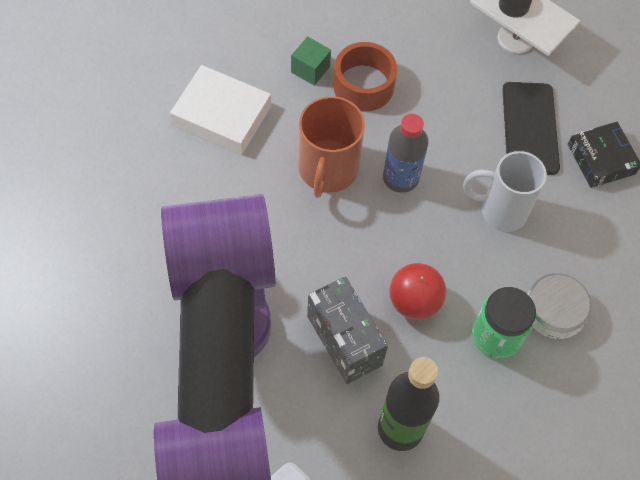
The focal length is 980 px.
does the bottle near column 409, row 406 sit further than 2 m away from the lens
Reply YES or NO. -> NO
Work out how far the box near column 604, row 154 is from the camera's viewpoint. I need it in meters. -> ~1.41 m
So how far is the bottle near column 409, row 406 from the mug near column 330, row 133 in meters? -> ~0.48 m
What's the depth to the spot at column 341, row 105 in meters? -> ~1.35 m
